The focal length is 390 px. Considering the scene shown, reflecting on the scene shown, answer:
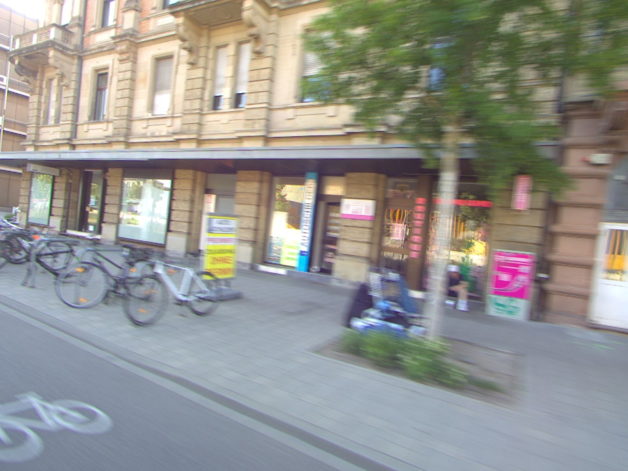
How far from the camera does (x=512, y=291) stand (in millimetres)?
8462

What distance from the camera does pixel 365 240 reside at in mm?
10599

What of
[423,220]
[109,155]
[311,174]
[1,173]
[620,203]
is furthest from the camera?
[1,173]

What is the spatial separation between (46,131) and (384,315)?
68.0ft

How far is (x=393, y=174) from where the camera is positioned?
10.5 meters

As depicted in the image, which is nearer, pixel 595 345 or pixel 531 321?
pixel 595 345

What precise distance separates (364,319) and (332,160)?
464 cm

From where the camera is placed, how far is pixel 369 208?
34.5ft

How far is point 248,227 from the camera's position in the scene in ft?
41.2

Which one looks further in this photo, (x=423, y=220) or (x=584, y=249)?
(x=423, y=220)

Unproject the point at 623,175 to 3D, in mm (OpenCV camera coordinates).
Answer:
(6444, -1195, 8210)

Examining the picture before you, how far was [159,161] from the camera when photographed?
1279cm

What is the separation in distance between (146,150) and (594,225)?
12432 millimetres

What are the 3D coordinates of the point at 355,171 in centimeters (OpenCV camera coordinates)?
(111, -168, 1060)

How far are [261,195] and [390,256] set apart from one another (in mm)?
4507

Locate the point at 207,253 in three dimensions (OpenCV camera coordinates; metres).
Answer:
(-2.00, 0.33, 7.26)

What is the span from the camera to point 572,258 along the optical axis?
8231 mm

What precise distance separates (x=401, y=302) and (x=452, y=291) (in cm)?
377

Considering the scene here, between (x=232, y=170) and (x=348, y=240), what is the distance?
15.7 ft

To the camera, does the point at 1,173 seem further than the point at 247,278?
Yes

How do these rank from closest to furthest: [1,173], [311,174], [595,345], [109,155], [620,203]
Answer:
[595,345] → [620,203] → [311,174] → [109,155] → [1,173]

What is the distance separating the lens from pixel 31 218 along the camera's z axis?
63.5 ft

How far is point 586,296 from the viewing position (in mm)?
8076
